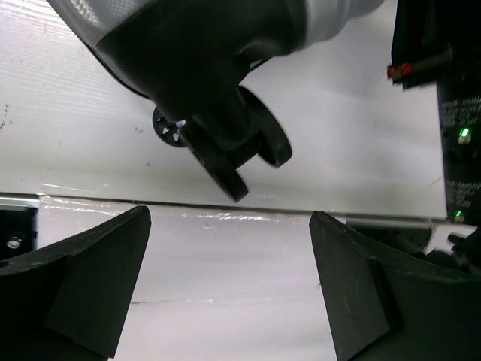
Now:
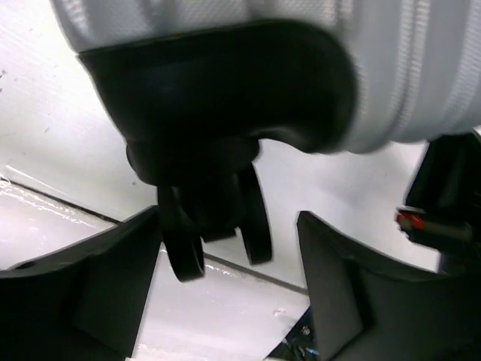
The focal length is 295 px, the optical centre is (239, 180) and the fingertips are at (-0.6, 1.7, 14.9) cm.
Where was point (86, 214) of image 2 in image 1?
[120, 204]
